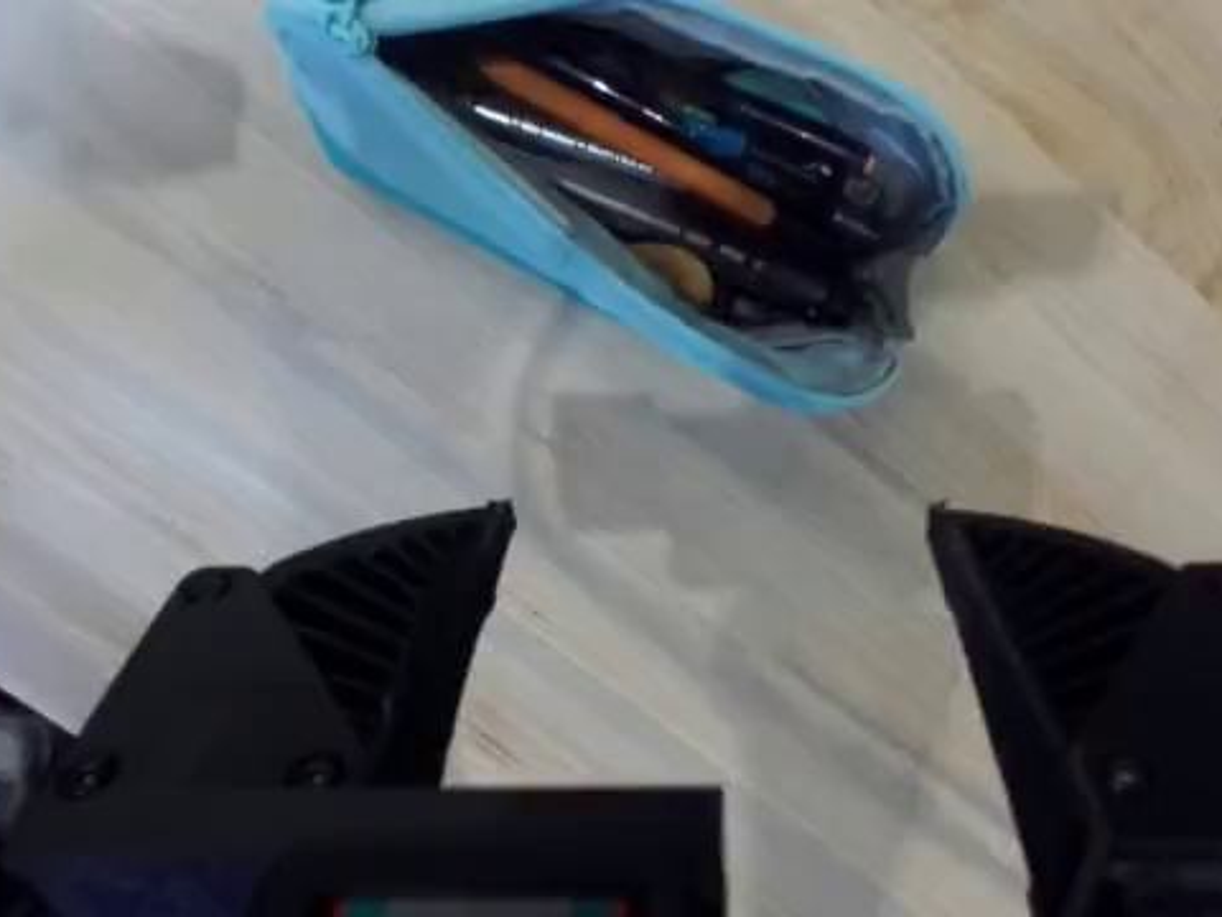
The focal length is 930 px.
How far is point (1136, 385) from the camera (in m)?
0.374
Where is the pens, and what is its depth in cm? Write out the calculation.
Location: (650, 146)
Opposite edges: (487, 62), (772, 220)
Apparent size = sqrt((772 - 487)**2 + (220 - 62)**2) = 326 px
True size ~ 10.7 cm
Distance = focal length * true size / apparent size = 930 * 10.7 / 326 = 30.5 cm
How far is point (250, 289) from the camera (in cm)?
36.4
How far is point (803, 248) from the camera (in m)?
0.330
